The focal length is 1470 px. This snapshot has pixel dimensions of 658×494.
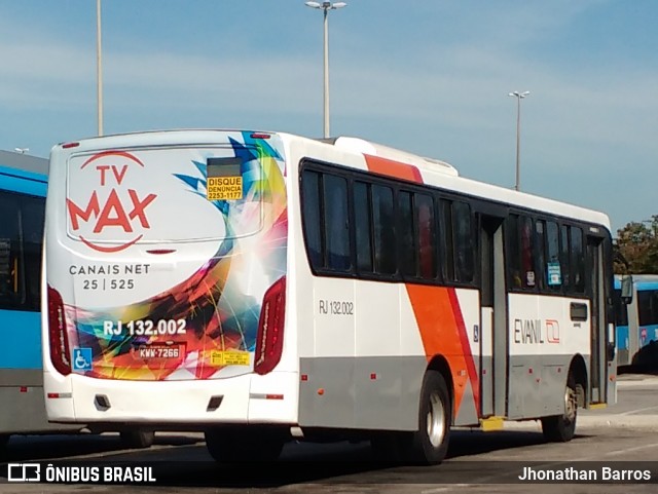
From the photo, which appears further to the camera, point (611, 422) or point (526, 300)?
point (611, 422)

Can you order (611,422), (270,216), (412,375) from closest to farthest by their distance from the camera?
(270,216) < (412,375) < (611,422)

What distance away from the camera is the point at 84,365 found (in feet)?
44.1

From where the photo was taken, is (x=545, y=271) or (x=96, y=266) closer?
(x=96, y=266)

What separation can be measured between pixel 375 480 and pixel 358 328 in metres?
1.54

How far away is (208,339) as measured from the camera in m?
13.0

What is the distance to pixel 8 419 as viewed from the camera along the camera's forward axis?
16531 mm

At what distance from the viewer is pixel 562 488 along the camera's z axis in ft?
44.1

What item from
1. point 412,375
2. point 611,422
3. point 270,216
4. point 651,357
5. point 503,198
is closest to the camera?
point 270,216

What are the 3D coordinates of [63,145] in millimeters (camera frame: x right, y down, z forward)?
(-2549, -976, 14086)

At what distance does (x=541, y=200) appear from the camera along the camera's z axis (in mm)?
19922

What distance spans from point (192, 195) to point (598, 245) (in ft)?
33.5

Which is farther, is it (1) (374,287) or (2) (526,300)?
(2) (526,300)

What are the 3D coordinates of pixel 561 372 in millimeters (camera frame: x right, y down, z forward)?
(3181, 1713, 20062)

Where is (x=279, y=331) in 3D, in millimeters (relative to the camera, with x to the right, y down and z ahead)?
(-437, 739, 12875)

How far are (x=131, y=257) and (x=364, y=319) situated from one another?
243 cm

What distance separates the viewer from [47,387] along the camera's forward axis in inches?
539

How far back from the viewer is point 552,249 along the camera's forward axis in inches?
786

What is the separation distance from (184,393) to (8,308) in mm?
4273

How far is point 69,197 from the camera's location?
13.8 m

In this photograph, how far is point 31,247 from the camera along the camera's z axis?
1716 centimetres

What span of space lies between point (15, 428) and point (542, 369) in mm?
6971

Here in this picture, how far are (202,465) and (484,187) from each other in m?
4.87
